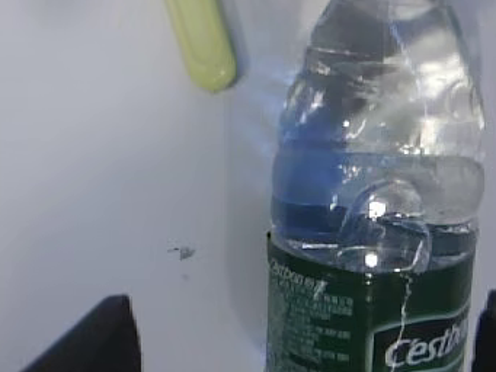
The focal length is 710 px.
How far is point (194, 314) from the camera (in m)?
0.253
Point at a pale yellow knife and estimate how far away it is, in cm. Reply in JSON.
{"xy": [192, 2], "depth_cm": 21.2}
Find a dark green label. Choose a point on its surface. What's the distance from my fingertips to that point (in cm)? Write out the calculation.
Where the fingertips would meet: at (302, 313), depth ≈ 12.1 cm
Dark green label: at (367, 348), depth ≈ 19.0 cm
Forward = object depth - fingertip depth = 19.0 - 12.1 = 6.9 cm
Right of the fingertips ≈ 1.7 cm
Down from the fingertips ≈ 2.3 cm
Distance = √(forward² + right² + down²) = √(6.9² + 1.7² + 2.3²) = 7.5 cm
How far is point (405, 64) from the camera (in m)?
0.181
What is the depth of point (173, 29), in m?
0.217
